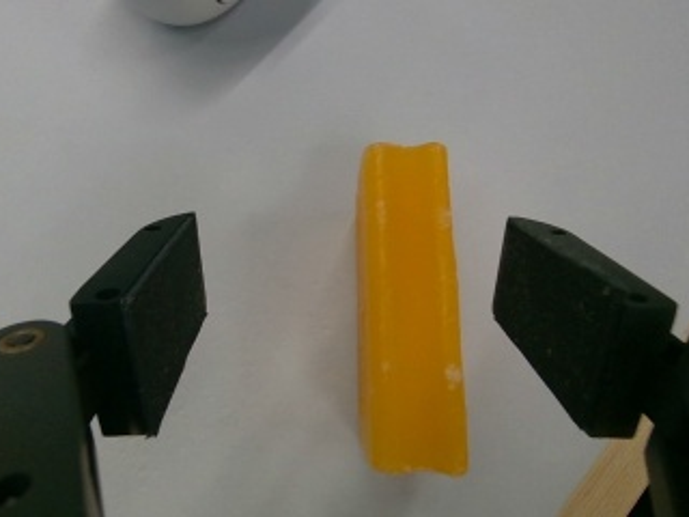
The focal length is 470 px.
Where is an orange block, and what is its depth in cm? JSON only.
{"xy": [412, 313], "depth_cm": 14.9}
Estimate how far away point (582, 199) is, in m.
0.23
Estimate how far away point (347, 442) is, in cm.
20.0
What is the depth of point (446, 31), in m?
0.25
